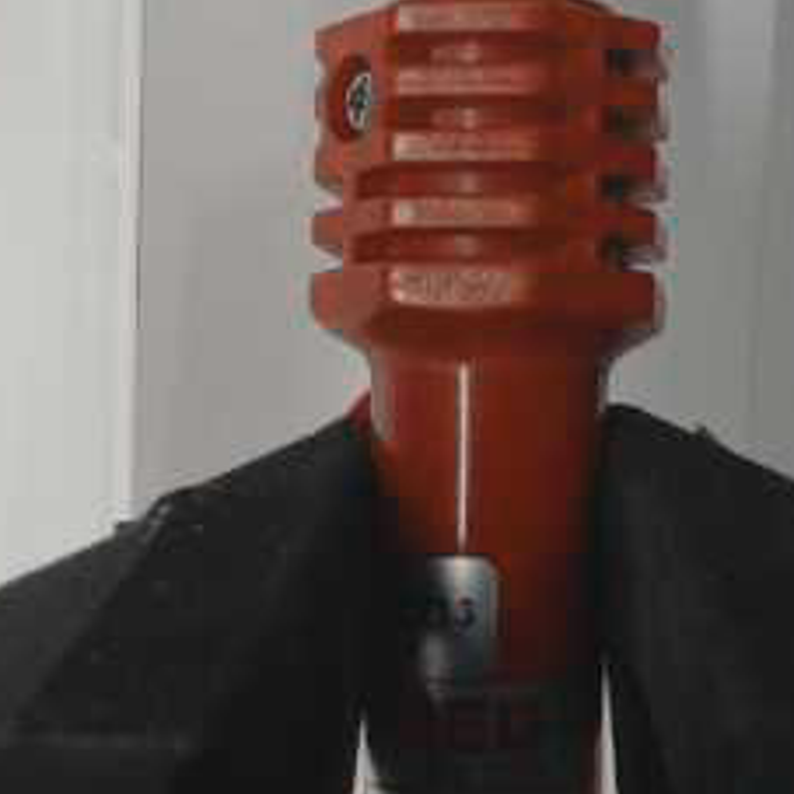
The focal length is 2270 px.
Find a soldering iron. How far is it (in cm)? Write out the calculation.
Pixel: (473, 365)
Opposite edges: (313, 304), (659, 304)
Size in pixels = 659 − 313 = 346 px
Physical size ≈ 2.4 cm
Depth = focal length × physical size / size in pixels = 2270 × 2.4 / 346 = 15.7 cm
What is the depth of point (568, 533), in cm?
15.1
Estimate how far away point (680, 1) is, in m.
0.201
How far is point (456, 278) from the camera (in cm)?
14.7
